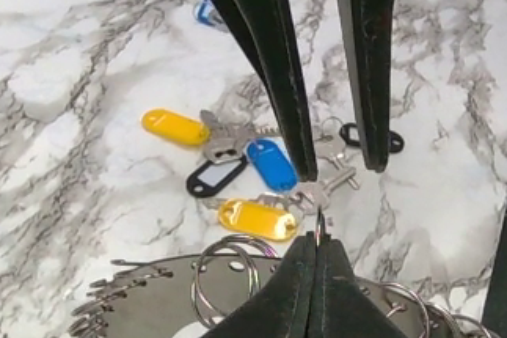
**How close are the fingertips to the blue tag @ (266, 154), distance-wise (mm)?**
About 273 millimeters

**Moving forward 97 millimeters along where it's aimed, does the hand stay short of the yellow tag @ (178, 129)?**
Yes

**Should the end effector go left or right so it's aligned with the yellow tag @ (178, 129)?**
Left

